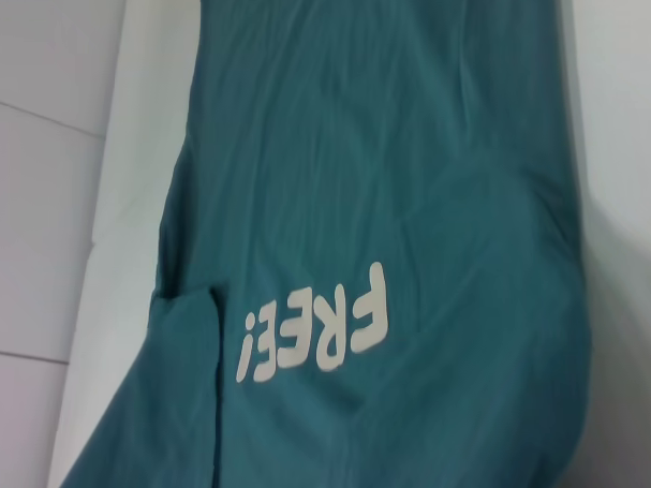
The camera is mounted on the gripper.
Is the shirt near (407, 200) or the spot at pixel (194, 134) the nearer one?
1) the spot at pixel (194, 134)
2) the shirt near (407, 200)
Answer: 2
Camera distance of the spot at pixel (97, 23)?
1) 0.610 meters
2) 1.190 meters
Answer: 2
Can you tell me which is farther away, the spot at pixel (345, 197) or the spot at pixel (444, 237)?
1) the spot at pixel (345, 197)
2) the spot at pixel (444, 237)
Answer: 1
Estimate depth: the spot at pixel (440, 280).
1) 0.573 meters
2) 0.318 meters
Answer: 2
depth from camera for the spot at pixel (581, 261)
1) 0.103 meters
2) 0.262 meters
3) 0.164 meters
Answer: 2
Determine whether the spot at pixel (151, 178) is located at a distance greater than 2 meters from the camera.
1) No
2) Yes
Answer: 1
